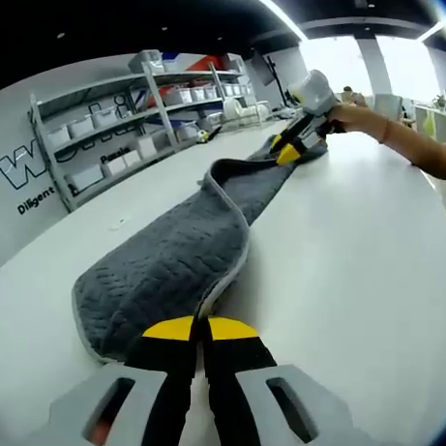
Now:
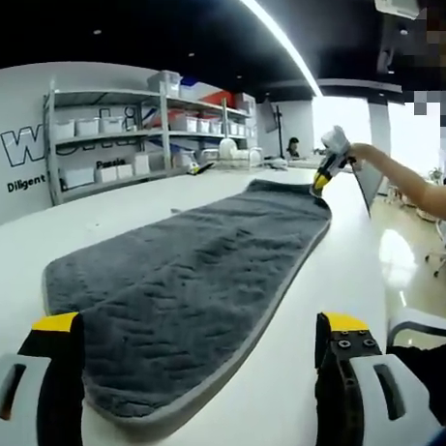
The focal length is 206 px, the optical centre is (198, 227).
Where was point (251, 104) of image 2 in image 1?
[239, 63]
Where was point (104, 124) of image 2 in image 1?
[97, 119]
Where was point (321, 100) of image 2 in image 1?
[308, 44]
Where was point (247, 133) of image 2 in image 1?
[243, 92]
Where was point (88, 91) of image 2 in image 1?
[71, 92]
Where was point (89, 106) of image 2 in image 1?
[77, 106]
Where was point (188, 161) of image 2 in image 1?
[193, 131]
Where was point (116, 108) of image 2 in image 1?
[105, 100]
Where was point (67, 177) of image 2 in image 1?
[75, 181]
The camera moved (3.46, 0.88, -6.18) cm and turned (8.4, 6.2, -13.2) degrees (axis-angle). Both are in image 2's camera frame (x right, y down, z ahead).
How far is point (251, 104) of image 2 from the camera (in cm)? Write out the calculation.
In image 1: (239, 63)
Lens distortion: too large to triangulate
Estimated depth ≈ 449.2 cm
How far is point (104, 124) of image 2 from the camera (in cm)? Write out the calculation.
In image 1: (97, 119)
Lens distortion: too large to triangulate
Estimated depth ≈ 206.3 cm
